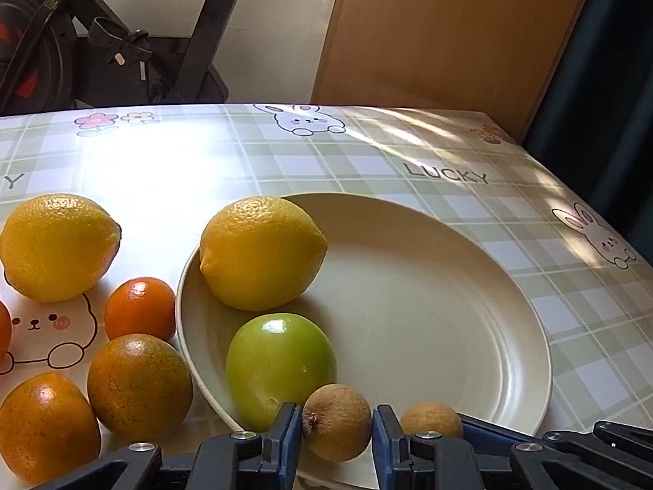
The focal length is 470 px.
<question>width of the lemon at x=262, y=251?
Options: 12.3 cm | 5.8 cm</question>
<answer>5.8 cm</answer>
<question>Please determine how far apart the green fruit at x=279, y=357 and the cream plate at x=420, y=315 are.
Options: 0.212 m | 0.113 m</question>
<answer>0.113 m</answer>
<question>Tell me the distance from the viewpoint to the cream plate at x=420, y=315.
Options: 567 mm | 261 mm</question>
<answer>261 mm</answer>
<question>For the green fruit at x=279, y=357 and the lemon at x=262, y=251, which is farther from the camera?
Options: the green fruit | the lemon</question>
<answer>the lemon</answer>
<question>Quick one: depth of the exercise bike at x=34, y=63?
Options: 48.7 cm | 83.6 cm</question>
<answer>83.6 cm</answer>
